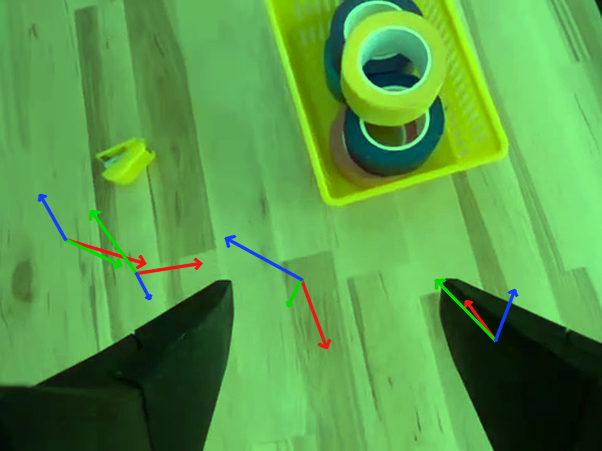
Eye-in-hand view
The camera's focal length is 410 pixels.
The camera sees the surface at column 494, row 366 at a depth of 3.2 in.
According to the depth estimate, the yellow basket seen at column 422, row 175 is 9.2 in from the camera.
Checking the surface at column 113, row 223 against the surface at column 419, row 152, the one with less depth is the surface at column 419, row 152.
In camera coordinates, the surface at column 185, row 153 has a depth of 12.4 in.
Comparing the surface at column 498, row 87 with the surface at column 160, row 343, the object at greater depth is the surface at column 498, row 87.
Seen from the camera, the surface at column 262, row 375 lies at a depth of 11.0 in.
